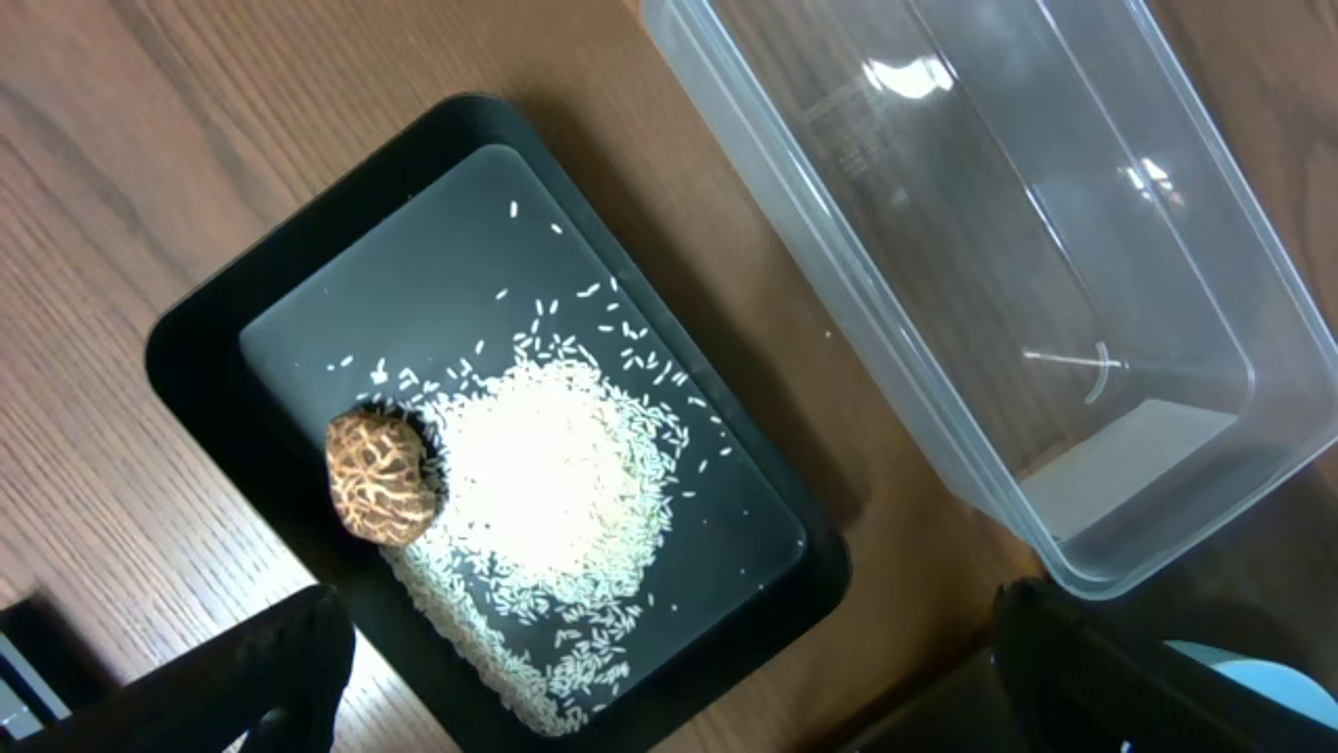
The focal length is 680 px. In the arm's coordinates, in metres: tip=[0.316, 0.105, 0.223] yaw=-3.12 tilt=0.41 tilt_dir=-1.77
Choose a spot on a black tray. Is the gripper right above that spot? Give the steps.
Black tray: pixel (295, 310)
Spot straight below the gripper: (626, 422)
Gap right in the picture: about -0.152 m
Gap up in the picture: about 0.051 m
Picture right, in the arm's axes = (cos(yaw), sin(yaw)) = (cos(-3.12), sin(-3.12)) = (-1.000, -0.022)
Picture up, in the arm's axes = (-sin(yaw), cos(yaw)) = (0.022, -1.000)
Move = gap right * picture right + gap up * picture up = -0.152 * (-1.000, -0.022) + 0.051 * (0.022, -1.000) = (0.153, -0.048) m
Target = tip + move = (0.316, 0.105) + (0.153, -0.048) = (0.469, 0.057) m
Distance to move = sqrt(0.153^2 + (-0.048)^2) = 0.160 m
Lined up (within 0.02 m)? 0.160 >= 0.02, so no
